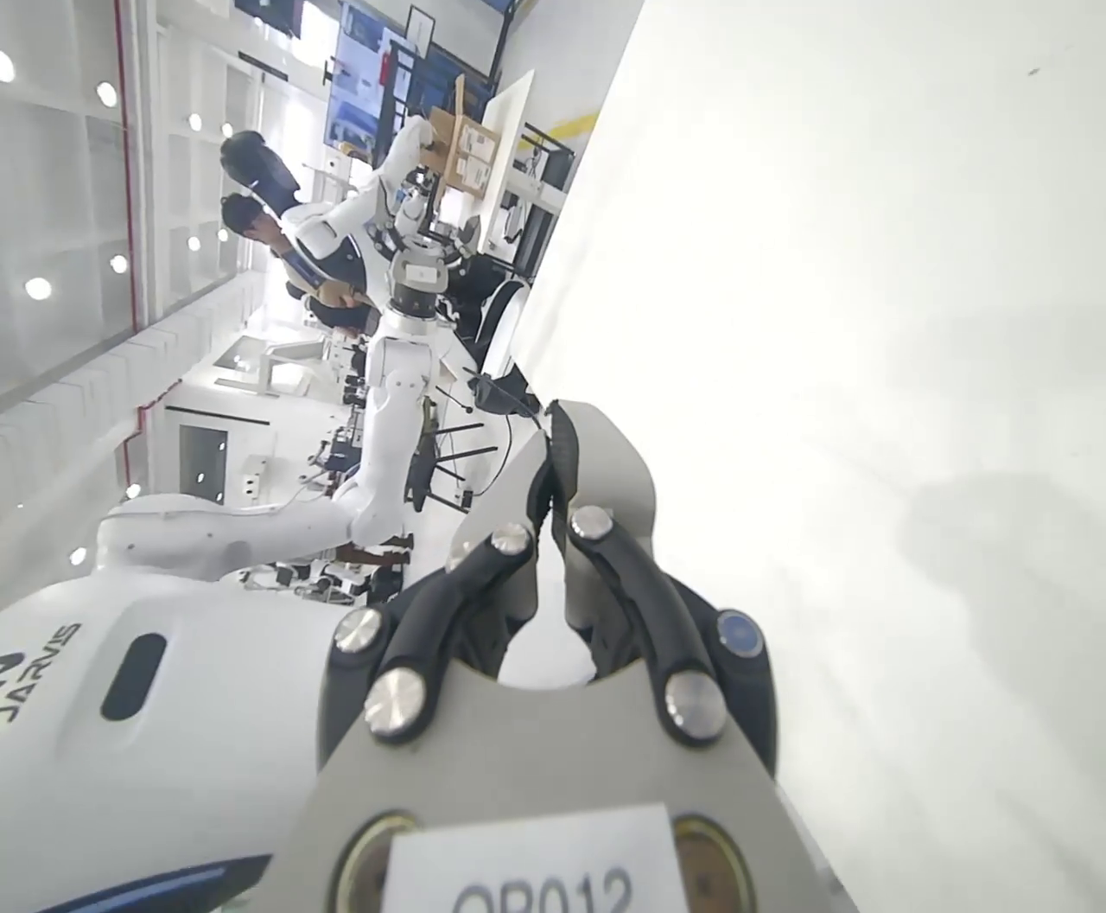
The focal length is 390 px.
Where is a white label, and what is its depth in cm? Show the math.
Position in the image: (593, 860)
Edge pixels: (390, 858), (676, 858)
Size in pixels = 676 − 390 = 286 px
Real size ≈ 3.2 cm
Distance = focal length × real size / size in pixels = 390 × 3.2 / 286 = 4.4 cm
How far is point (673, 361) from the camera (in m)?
0.367
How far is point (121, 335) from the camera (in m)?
4.003
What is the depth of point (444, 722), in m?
0.056
